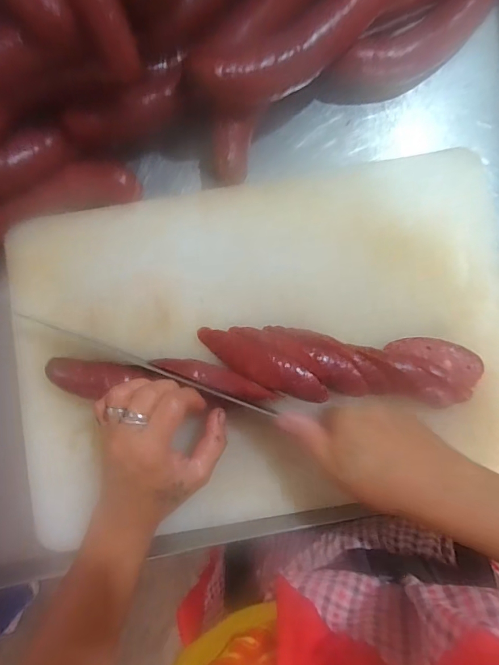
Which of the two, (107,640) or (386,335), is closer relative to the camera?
(107,640)

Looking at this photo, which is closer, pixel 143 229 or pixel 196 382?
pixel 196 382

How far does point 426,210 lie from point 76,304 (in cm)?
32.2

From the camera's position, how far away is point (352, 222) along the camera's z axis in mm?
392

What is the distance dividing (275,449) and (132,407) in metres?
0.13

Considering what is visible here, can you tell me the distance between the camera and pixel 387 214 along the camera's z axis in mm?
394

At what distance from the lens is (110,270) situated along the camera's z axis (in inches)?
15.34

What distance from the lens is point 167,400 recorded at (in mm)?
305

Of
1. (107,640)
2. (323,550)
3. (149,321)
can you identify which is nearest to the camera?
(107,640)

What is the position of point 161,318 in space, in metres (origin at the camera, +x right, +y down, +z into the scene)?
(-0.078, -0.010, 0.380)

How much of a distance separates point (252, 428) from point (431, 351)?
164mm

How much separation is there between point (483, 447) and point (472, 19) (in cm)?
38.7

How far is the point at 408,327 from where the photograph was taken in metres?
0.39

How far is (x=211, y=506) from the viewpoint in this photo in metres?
0.35

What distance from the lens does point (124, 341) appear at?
375 mm

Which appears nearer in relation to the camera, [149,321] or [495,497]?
[495,497]

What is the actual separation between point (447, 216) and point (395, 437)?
0.699ft

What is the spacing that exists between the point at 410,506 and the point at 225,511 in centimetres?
15.5

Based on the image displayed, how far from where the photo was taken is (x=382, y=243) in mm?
389

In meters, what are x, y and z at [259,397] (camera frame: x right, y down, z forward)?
(0.008, 0.055, 0.347)

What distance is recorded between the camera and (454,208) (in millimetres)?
393

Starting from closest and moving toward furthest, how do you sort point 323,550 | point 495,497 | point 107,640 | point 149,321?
point 495,497
point 107,640
point 323,550
point 149,321

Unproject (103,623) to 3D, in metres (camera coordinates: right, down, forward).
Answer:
(-0.105, 0.210, 0.290)
